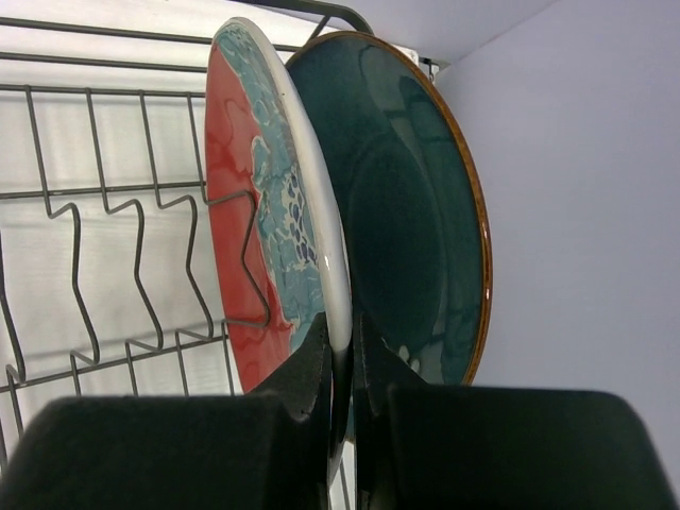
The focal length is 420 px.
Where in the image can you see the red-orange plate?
(278,159)

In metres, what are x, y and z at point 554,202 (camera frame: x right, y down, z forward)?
(0.172, -0.046, 0.342)

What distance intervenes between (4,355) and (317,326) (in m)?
0.240

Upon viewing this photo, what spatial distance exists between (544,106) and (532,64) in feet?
0.135

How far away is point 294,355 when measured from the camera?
0.102 m

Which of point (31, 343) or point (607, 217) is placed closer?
point (31, 343)

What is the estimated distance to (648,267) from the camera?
282mm

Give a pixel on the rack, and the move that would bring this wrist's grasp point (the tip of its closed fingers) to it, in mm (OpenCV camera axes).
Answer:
(107, 190), offset (-157, -68, 130)

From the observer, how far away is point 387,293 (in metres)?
0.174

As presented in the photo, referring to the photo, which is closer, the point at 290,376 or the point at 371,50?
the point at 290,376

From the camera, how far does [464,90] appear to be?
42.2 cm

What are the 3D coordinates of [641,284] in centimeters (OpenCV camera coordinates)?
(20.5, 1.8, 28.6)

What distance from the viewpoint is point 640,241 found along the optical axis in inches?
11.30

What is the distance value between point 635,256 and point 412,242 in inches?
8.63

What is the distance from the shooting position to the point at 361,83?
165 mm

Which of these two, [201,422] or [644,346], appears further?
[644,346]

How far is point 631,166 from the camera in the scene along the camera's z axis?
0.292m

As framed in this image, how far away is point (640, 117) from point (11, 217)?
1.373ft

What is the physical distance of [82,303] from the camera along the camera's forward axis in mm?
271
